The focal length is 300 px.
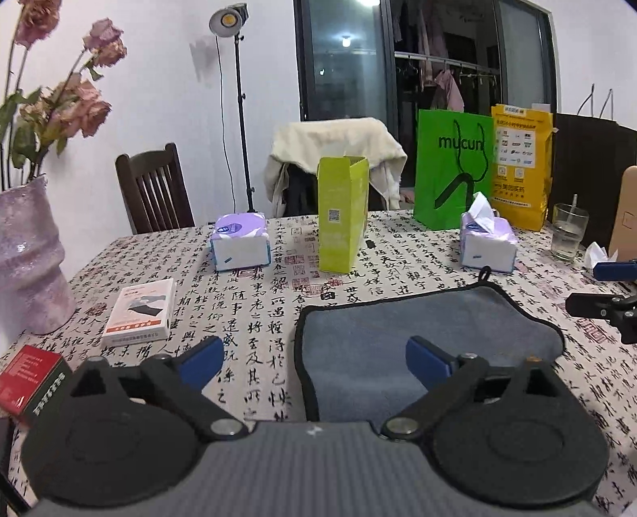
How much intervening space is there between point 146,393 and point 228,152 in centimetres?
179.1

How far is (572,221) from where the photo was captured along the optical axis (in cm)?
44.0

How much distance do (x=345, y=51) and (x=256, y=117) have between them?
84.3 centimetres

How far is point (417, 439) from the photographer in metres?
0.05

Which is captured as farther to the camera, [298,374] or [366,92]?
[366,92]

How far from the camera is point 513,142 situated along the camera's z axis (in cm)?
57.5

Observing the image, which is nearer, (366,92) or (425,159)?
(425,159)

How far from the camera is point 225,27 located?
4.006ft

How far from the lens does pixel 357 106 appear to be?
1.97 m

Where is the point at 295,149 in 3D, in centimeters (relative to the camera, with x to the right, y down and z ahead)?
(-10.6, -50.1, 132.8)

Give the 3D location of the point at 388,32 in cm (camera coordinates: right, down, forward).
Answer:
(50.5, -162.2, 166.2)

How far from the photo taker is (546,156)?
55.6cm

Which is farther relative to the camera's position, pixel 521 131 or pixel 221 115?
pixel 221 115

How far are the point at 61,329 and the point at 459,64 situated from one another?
357.2 centimetres

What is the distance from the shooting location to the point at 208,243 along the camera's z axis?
641 mm

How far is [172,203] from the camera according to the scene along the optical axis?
107.8 centimetres

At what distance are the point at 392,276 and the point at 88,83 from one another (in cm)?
55.2

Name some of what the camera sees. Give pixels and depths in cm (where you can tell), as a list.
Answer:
- lime box (342,214): 44.4 cm
- white box (140,311): 36.4 cm
- vase (27,259)
- red box (27,379)
- yellow bag (519,166): 59.4 cm
- grey towel (382,339): 32.1 cm
